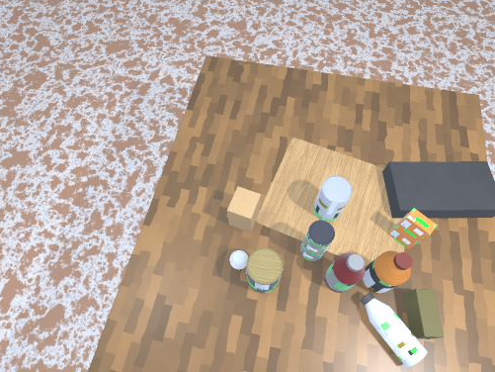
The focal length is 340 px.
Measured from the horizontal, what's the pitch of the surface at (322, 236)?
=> 2 degrees
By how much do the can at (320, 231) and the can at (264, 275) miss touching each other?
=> 2.7 inches
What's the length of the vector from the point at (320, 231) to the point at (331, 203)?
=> 3.3 inches
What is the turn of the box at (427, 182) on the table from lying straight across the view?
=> 0 degrees
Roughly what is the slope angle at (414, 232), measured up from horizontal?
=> 90 degrees
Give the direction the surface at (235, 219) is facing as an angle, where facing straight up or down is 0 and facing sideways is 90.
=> 90 degrees
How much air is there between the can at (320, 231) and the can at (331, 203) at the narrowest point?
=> 2.1 inches
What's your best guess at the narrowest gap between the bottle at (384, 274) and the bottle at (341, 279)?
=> 0.8 inches
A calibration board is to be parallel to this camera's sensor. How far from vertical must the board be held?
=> 63 degrees
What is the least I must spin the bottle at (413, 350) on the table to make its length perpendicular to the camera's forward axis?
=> 55 degrees
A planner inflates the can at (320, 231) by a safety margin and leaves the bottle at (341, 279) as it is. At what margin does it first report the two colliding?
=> 1.1 inches
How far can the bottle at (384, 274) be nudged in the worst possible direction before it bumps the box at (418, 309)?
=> 1.3 inches
